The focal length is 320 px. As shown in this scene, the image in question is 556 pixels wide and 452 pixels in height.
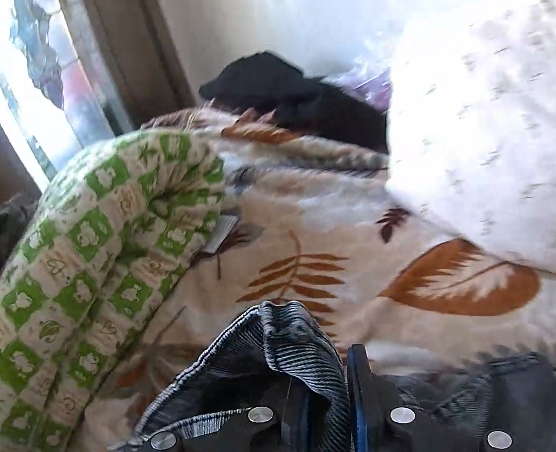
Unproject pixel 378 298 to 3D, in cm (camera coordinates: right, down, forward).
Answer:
(9.4, 6.7, 28.1)

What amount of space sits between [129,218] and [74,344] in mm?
143

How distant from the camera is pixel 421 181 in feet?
1.024

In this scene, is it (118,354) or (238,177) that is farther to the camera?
(238,177)

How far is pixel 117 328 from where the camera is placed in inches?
11.65

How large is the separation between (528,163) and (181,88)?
104.8 cm

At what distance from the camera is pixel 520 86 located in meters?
0.227

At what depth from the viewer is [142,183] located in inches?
12.22

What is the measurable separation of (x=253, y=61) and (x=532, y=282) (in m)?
0.645

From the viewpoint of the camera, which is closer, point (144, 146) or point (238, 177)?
point (144, 146)

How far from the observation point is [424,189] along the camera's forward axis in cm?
31.2

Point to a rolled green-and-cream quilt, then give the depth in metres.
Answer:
(89, 279), 0.263 metres

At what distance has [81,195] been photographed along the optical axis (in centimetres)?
26.8

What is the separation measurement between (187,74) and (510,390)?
1.158 m

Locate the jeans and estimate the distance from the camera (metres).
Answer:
(308,356), 0.099 metres

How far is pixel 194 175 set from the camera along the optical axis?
1.234 ft

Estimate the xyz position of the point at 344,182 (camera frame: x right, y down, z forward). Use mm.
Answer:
(84, -57, 400)

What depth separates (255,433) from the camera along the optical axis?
6.5 centimetres

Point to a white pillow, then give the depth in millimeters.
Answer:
(535, 146), 213 millimeters

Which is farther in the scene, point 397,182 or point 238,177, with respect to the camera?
point 238,177
